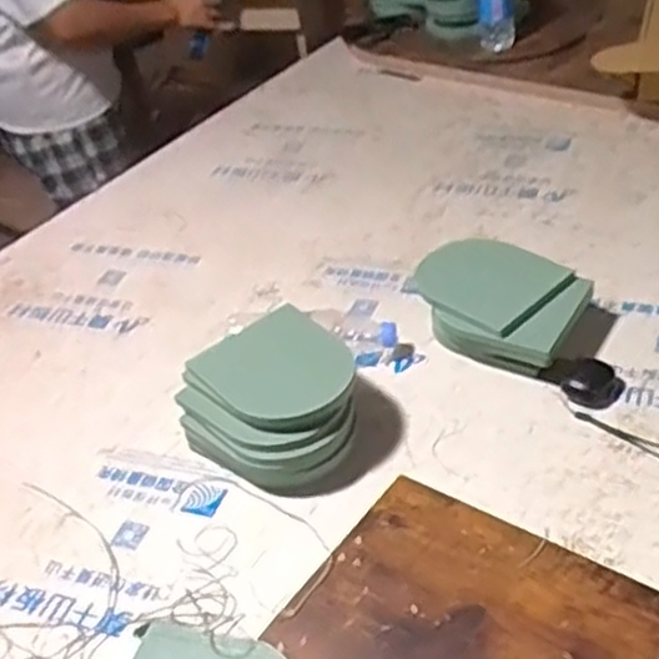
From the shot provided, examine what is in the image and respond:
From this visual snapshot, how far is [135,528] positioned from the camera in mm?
918

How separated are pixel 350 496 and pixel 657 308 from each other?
47.0 cm

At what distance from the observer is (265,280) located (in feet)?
4.014

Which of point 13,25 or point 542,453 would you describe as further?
point 13,25

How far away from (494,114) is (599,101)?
18.3 cm

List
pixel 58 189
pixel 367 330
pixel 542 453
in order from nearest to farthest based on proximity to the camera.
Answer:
pixel 542 453, pixel 367 330, pixel 58 189

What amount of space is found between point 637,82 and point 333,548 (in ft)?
3.117

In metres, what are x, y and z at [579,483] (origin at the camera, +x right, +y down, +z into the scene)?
(0.263, 0.161, 0.869)

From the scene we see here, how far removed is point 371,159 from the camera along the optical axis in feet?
4.756

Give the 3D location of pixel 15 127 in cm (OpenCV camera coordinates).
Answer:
(-57.0, -36.4, 165.1)

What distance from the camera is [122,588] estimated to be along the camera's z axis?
85.4cm

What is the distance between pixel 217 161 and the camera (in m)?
1.482

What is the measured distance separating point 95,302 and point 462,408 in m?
0.555

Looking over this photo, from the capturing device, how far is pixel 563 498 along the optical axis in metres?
0.860

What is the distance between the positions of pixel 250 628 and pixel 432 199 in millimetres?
756

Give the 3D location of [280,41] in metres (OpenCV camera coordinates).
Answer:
(-0.104, -0.624, 1.937)

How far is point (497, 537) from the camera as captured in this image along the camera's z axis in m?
0.831

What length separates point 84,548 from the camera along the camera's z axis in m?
0.902

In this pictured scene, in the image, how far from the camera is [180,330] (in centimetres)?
116.3

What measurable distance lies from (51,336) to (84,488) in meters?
0.302

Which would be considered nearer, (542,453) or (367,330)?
(542,453)

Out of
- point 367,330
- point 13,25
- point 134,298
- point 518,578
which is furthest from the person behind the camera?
point 13,25

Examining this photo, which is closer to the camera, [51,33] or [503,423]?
[503,423]
